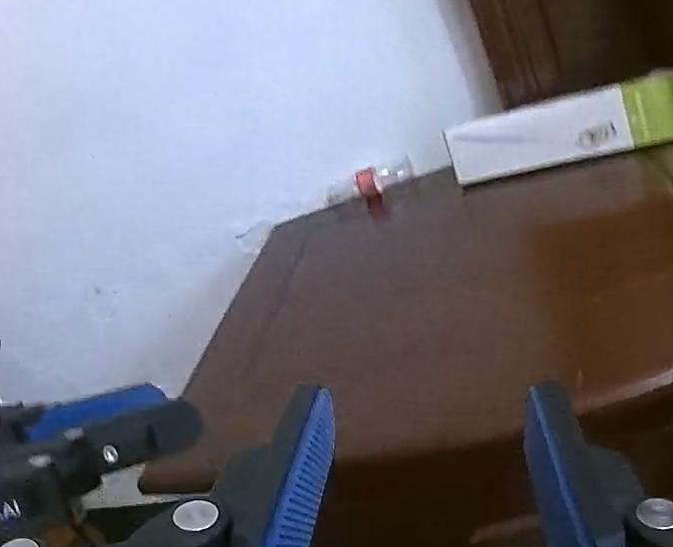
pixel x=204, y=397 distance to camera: 17.0 inches.
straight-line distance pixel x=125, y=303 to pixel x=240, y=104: 12.9 inches.
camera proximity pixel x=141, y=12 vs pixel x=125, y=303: Pixel x=141, y=12.
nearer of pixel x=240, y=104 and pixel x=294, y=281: Pixel x=294, y=281.
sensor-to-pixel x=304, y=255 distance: 23.2 inches.
